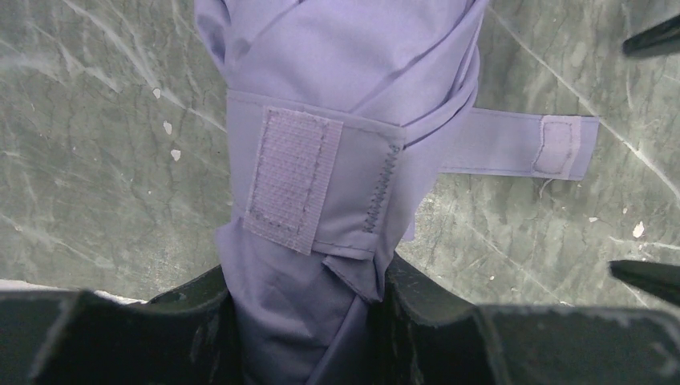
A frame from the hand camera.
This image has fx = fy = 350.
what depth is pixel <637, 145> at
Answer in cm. 16.5
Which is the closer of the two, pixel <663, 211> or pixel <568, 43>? pixel <568, 43>
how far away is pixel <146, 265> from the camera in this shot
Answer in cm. 14.9
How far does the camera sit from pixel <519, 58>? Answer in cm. 14.7
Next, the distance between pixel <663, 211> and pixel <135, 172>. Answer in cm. 25.3
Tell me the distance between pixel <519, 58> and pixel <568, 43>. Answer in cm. 2.3
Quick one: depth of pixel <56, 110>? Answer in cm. 12.9
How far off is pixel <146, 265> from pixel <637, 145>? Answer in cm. 23.5
